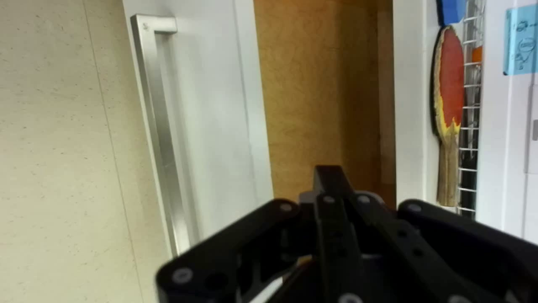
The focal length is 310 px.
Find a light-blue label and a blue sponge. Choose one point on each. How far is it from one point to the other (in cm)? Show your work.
Light-blue label: at (520, 22), depth ~ 44.3 cm
Blue sponge: at (454, 17), depth ~ 39.2 cm
Gap in the image plane ~ 12.5 cm
Depth gap = 44.3 - 39.2 = 5.1 cm
Straight-line distance = sqrt(gap in the image plane**2 + depth gap**2) = sqrt(12.5**2 + 5.1**2) = 13.5 cm
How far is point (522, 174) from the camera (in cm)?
46.7
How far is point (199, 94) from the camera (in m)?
0.249
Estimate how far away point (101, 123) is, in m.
0.971
